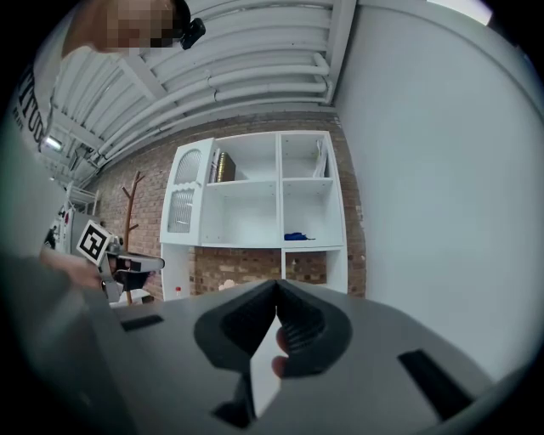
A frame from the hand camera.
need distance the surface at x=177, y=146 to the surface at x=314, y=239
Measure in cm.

168.9 cm

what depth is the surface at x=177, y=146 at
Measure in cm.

113.5 cm

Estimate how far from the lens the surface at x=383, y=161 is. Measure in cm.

59.3 cm

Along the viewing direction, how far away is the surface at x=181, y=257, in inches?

28.9 in

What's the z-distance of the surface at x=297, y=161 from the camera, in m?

0.890 m

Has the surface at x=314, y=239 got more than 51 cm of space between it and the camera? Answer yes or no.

yes

